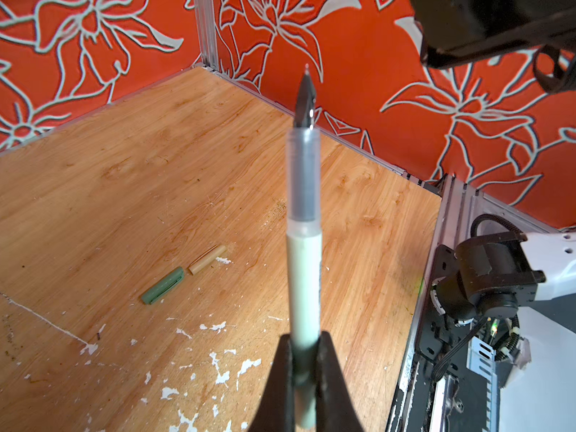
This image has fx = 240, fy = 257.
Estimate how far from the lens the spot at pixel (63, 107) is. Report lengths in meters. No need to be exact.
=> 0.50 m or so.
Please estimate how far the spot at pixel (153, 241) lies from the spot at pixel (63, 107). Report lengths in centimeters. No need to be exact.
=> That's roughly 36 cm.
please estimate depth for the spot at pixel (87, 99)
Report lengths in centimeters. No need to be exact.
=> 53 cm from the camera.
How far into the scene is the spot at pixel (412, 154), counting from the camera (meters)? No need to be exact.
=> Somewhere near 0.59 m.
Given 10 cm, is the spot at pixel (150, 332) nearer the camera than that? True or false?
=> false
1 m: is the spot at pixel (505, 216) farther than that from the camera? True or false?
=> false
